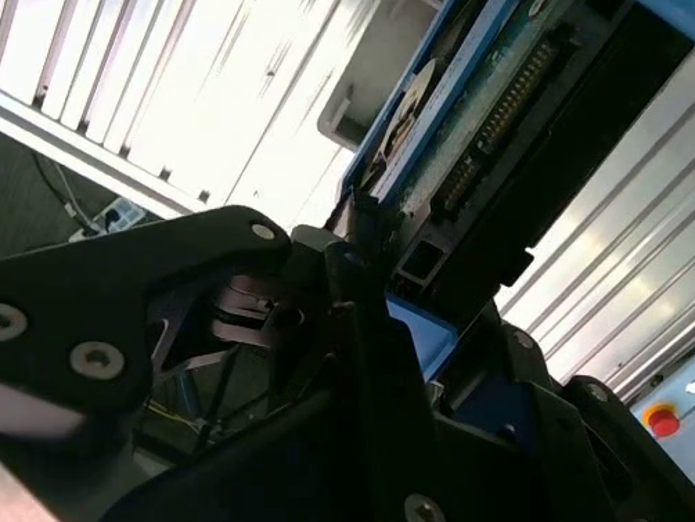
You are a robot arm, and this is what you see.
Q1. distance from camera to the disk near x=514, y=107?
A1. The camera is 111 mm from the disk near x=514, y=107.

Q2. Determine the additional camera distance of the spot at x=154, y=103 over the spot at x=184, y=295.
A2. The spot at x=154, y=103 sits 391 mm further back.

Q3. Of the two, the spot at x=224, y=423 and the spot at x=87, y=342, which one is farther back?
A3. It's the spot at x=224, y=423.

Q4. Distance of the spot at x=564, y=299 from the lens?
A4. The camera is 561 mm from the spot at x=564, y=299.

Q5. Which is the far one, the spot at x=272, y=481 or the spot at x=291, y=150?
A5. It's the spot at x=291, y=150.

